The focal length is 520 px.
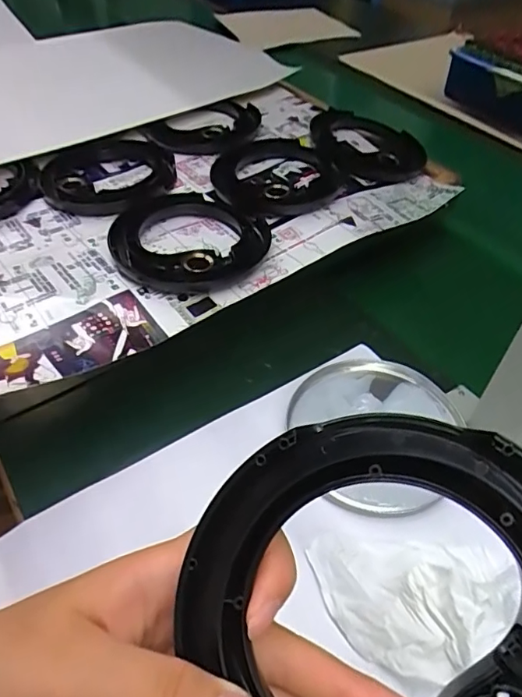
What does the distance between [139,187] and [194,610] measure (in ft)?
1.38

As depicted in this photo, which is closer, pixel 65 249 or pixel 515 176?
pixel 65 249

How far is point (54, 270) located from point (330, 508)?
284 mm

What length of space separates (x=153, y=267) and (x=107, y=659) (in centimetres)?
30.8

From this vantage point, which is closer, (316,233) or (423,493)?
(423,493)

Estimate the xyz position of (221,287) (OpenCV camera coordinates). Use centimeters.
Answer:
(-3.1, -4.8, 40.8)

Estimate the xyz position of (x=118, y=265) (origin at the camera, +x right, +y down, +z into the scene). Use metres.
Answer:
(-0.115, -0.067, 0.420)

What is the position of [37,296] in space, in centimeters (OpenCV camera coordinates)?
(-17.0, -3.9, 39.9)

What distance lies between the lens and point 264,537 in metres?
0.17

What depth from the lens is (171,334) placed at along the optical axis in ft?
1.26

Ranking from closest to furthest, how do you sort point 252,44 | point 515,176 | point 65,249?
point 65,249, point 515,176, point 252,44

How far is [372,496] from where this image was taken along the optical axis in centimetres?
35.1

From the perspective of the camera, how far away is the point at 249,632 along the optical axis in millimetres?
160

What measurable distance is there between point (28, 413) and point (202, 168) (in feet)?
0.98

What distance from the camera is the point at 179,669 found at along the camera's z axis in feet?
0.52

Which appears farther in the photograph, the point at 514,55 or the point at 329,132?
the point at 514,55

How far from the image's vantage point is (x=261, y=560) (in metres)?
0.17

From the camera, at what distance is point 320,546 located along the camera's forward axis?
32.8 centimetres

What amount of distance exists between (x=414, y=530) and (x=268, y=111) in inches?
20.60

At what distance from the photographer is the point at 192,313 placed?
15.71 inches

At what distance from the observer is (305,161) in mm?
548

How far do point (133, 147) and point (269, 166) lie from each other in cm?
14.8

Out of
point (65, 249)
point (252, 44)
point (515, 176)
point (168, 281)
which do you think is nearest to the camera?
point (168, 281)
